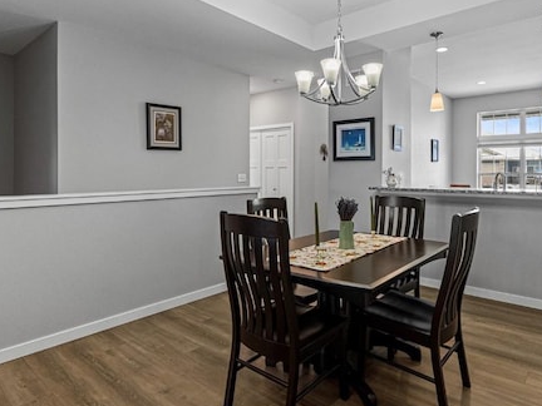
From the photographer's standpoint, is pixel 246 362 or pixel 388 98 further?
pixel 388 98

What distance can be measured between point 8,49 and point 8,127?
0.78 metres

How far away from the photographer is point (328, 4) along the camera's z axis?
11.3 feet

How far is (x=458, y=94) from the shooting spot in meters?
7.28

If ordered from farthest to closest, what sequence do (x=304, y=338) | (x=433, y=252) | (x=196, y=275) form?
(x=196, y=275), (x=433, y=252), (x=304, y=338)

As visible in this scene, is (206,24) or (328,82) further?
(206,24)

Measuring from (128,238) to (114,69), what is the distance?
1580 mm

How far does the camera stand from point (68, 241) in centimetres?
303

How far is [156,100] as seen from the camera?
401 cm

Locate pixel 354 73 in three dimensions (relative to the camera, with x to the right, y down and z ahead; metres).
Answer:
(0.94, -1.46, 4.28)

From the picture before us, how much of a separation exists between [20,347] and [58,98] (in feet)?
6.30

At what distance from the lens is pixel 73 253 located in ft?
10.0

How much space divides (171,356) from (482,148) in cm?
712

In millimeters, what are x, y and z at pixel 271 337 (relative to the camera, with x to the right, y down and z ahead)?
(8, 613, 1849)

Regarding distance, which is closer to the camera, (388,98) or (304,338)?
(304,338)

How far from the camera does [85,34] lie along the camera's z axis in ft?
11.3

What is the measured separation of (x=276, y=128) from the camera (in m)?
6.10

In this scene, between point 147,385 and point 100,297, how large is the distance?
3.62 feet

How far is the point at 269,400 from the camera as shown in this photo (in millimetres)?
2165

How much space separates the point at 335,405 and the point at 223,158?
3.20 meters

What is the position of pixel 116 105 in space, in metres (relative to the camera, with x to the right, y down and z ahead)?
(-1.43, -0.91, 3.71)

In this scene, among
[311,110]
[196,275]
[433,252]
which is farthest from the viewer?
[311,110]

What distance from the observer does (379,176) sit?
4.11 m
